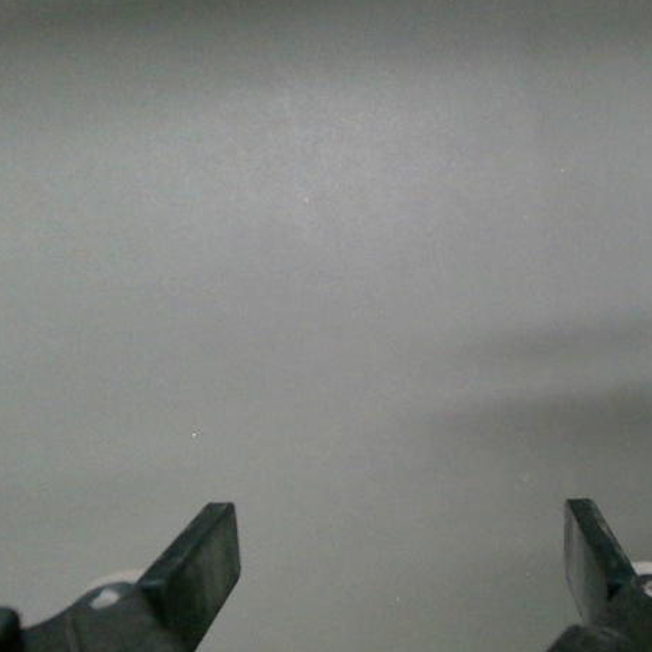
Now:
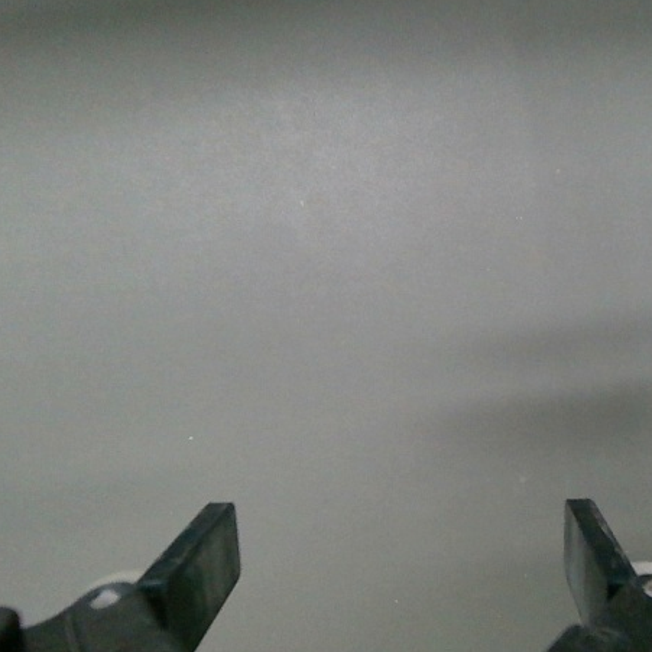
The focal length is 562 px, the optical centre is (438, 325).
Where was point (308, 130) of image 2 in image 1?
[313, 128]
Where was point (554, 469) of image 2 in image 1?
[557, 468]
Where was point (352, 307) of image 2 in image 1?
[356, 305]
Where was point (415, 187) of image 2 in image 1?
[420, 185]
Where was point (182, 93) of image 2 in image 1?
[187, 89]
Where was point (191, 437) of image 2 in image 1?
[193, 435]
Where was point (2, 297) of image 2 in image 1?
[3, 293]
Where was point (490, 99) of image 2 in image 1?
[496, 97]
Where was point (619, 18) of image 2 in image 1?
[626, 17]
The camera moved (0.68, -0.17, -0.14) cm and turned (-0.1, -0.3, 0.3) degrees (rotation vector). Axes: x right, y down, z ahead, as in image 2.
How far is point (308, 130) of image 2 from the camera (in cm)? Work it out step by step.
In image 1: (313, 128)
Lens distortion: small
Without the rotation = (313, 128) rotated by (0.1, 0.3, -0.3) degrees = (315, 128)
Parallax in x = 315 − 308 = 7 px, too small to triangulate
Depth by eye ≈ 49.2 cm
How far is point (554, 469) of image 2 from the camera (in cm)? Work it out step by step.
In image 1: (557, 468)
Lens distortion: small
Without the rotation = (557, 468) rotated by (0.1, 0.3, -0.3) degrees = (561, 466)
Parallax in x = 561 − 554 = 7 px, too small to triangulate
Depth by eye ≈ 54.5 cm
